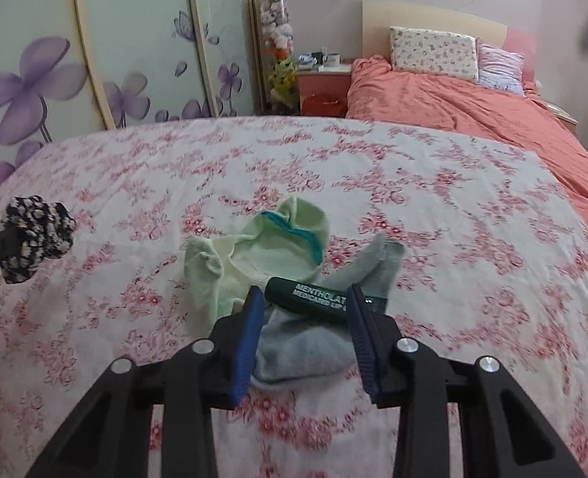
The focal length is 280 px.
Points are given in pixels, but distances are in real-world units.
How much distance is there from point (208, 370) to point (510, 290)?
0.668 feet

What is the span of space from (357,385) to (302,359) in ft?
0.118

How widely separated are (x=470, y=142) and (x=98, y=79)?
1176 mm

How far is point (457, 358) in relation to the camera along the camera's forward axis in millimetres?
135

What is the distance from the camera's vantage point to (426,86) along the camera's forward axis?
4.394 feet

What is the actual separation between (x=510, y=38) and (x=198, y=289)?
263.5cm

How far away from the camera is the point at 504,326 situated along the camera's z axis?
141mm

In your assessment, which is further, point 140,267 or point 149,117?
point 149,117

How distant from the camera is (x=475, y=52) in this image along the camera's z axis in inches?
54.36

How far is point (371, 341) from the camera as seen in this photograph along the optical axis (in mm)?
77

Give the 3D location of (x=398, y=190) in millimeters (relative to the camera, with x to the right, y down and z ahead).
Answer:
(98, -46, 248)

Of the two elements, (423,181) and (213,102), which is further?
(213,102)

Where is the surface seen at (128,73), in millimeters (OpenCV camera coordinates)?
(-747, -720, 917)

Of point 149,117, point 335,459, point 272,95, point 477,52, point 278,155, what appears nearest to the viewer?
point 335,459

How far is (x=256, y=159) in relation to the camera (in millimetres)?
305

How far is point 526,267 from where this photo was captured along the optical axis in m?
0.170

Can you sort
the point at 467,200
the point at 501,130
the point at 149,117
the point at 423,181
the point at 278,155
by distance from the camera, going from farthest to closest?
the point at 149,117, the point at 501,130, the point at 278,155, the point at 423,181, the point at 467,200

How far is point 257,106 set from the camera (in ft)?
7.498

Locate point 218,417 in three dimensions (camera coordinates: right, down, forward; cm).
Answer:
(-4.2, 9.7, 12.6)

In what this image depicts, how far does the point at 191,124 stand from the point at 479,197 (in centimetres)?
42.5

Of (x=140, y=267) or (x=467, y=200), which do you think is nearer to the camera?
(x=140, y=267)

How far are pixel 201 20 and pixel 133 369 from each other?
72.17 inches

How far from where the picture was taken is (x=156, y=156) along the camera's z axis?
13.48 inches
